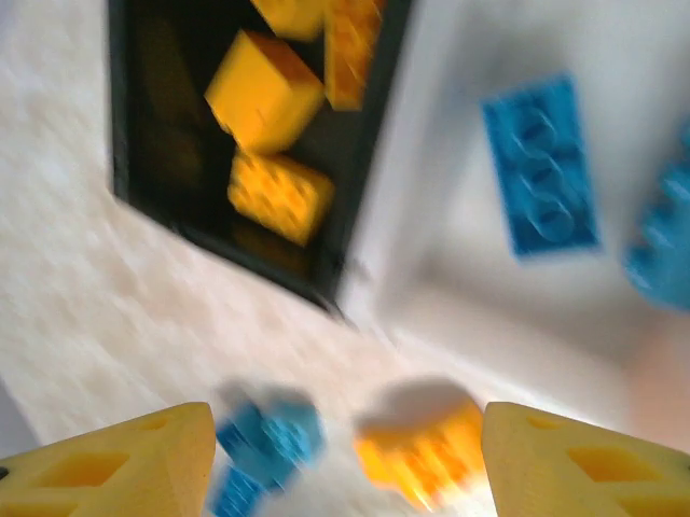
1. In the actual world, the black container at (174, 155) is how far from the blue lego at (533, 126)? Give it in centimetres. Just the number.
15.9
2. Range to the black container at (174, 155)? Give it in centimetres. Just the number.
20.4
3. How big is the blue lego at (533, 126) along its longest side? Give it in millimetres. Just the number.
60
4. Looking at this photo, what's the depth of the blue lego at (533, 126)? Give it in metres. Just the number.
0.152
